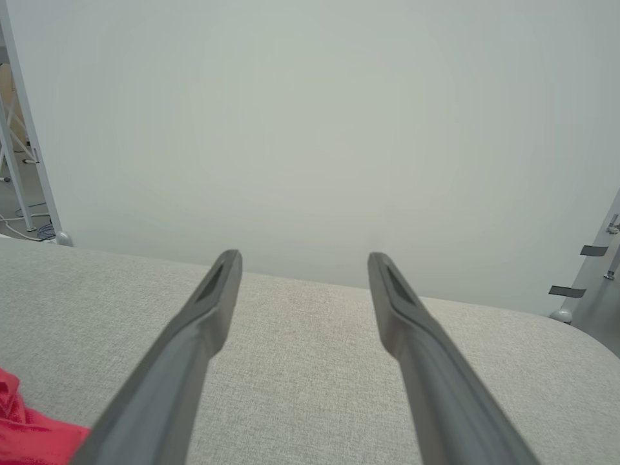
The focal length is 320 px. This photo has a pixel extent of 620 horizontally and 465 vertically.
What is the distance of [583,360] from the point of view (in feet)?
1.213

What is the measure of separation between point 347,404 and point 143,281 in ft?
0.990

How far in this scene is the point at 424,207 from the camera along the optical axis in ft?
2.000

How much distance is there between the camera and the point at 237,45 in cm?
54.5

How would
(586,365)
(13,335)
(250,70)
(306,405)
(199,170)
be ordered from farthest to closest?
1. (199,170)
2. (250,70)
3. (586,365)
4. (13,335)
5. (306,405)

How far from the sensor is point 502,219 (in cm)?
60.0

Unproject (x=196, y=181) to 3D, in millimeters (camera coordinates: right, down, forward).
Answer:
(-244, -108, 662)

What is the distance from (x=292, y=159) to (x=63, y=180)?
574 mm

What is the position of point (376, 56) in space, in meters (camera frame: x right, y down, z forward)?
(0.108, -0.289, 0.522)

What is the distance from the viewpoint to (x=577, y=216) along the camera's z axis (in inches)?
22.77

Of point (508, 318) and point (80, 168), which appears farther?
point (80, 168)

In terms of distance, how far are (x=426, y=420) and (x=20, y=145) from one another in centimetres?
316.5

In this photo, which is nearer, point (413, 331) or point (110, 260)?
point (413, 331)

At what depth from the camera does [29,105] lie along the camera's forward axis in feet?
2.152

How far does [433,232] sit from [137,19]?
68.4 cm

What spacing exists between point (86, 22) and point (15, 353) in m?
0.616

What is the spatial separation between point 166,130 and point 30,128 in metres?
0.356

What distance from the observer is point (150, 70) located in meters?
0.584

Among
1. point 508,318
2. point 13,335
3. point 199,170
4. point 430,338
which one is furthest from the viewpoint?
point 199,170

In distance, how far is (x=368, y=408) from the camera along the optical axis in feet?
0.889

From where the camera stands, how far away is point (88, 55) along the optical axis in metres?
0.591

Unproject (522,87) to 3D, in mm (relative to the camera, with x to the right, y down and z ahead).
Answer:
(337, -230, 510)

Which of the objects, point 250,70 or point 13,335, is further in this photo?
point 250,70
